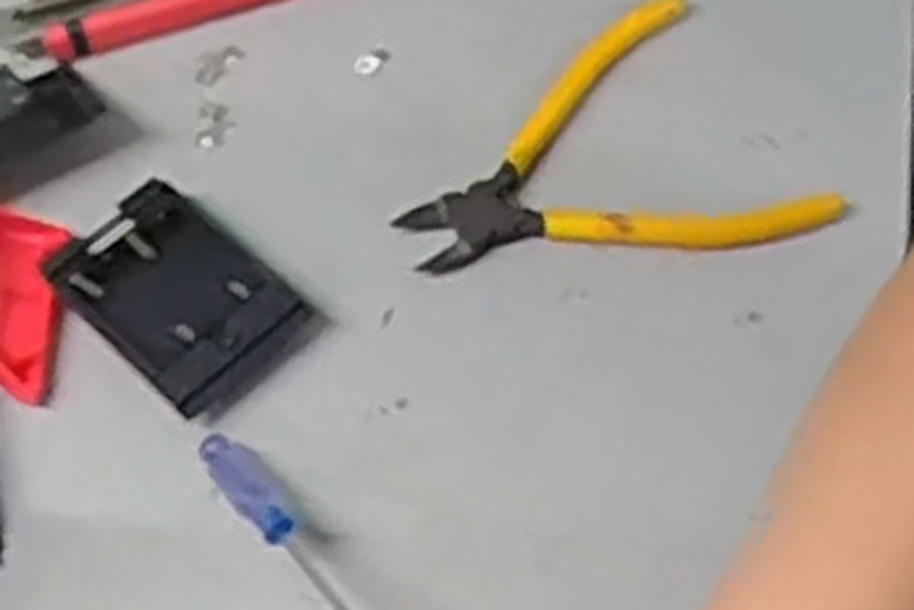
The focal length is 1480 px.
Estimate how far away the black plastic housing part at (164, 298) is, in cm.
49.9
